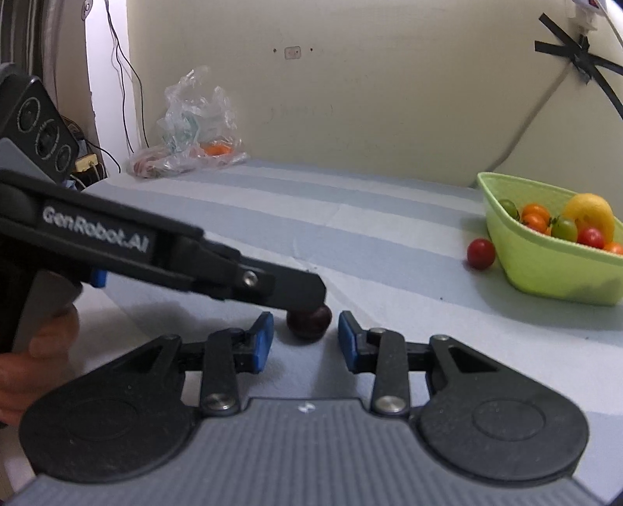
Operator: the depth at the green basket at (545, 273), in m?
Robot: The camera is 0.150 m from the green basket at (545, 273).
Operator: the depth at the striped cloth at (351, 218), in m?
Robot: The camera is 0.300 m from the striped cloth at (351, 218).
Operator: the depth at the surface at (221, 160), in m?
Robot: The camera is 0.536 m from the surface at (221, 160).
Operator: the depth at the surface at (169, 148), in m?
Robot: The camera is 0.551 m from the surface at (169, 148).
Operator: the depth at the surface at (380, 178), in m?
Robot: The camera is 0.440 m from the surface at (380, 178).
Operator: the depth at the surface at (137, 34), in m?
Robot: The camera is 0.575 m from the surface at (137, 34).
